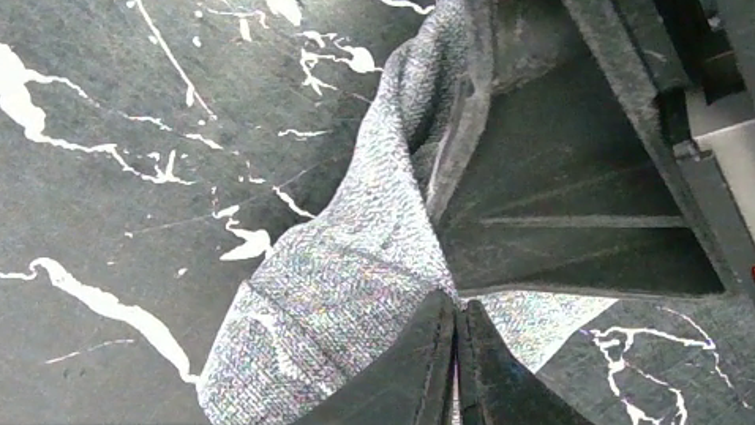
What lateral correction lines the TCP up with the cloth seen at column 321, row 310? Answer: 2.7 cm left
Tell me the distance between the camera and the cloth seen at column 321, row 310. Answer: 14.0 cm
